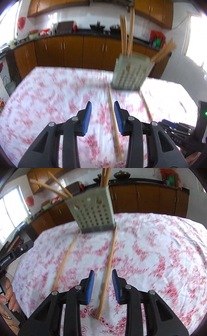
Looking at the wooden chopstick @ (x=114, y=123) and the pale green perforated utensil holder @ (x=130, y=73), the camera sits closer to the wooden chopstick.
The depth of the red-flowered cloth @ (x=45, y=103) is 20 centimeters.
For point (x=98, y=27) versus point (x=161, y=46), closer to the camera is point (x=98, y=27).
